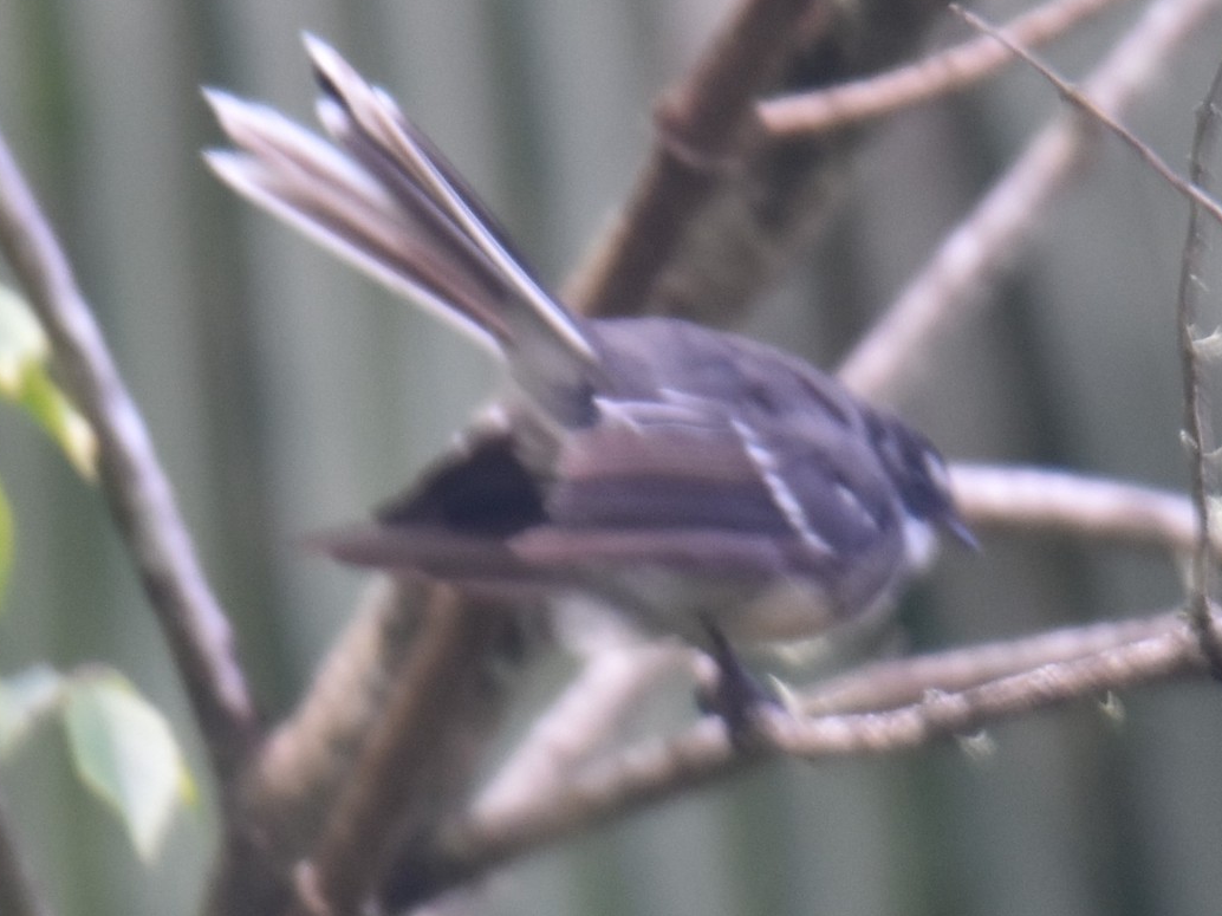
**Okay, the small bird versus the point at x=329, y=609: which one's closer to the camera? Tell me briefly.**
That would be the small bird.

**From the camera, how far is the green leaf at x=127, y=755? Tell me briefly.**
47.5 centimeters from the camera.

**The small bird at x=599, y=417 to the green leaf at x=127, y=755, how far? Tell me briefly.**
Straight line: 10.8 centimeters.

